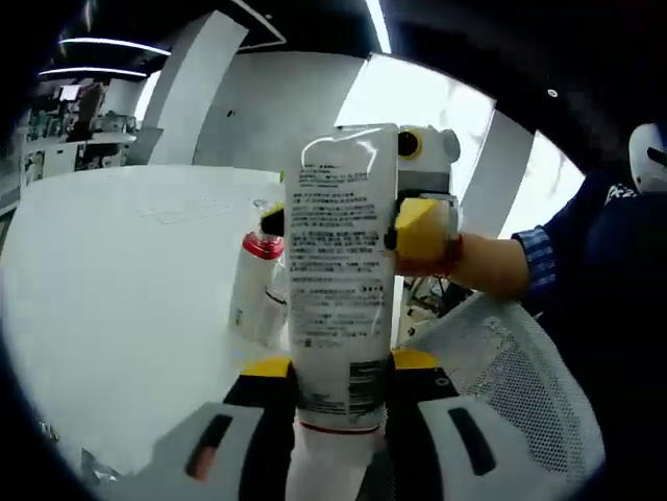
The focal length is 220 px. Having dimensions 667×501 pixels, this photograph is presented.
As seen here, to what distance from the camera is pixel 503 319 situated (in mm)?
217

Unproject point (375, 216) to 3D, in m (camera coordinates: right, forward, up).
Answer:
(0.015, 0.084, 0.013)

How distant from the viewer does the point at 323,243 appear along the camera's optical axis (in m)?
0.085

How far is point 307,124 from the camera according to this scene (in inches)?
101.46

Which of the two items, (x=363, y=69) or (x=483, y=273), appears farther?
(x=363, y=69)

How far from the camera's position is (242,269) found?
212mm

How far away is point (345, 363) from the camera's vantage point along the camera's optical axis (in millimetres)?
84

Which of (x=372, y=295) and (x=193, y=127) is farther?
(x=193, y=127)

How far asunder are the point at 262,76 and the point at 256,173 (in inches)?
105.34

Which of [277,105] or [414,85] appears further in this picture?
[277,105]

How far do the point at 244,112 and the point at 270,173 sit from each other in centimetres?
221.9

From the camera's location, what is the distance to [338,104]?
94.73 inches

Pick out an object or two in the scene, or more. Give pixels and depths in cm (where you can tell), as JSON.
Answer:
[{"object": "white tube", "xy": [338, 261], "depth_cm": 8.4}, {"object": "white mesh chair", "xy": [501, 376]}, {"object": "white table", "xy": [114, 270]}]

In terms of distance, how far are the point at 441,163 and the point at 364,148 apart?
4.31 inches

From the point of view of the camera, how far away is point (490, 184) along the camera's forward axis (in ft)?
6.821

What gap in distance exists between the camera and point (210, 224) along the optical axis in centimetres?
46.7

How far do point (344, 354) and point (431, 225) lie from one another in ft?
0.204

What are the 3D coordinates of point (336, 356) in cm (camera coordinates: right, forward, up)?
(0.0, 8.4, -4.3)
